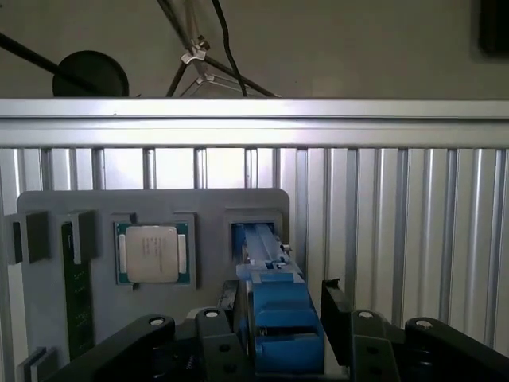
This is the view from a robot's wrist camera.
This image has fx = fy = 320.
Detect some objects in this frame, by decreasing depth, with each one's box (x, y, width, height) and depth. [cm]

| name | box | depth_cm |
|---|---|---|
| black round base | [52, 51, 77, 46] | 97.5 |
| metal tripod stand | [157, 0, 121, 97] | 66.4 |
| green RAM module | [61, 223, 34, 138] | 22.5 |

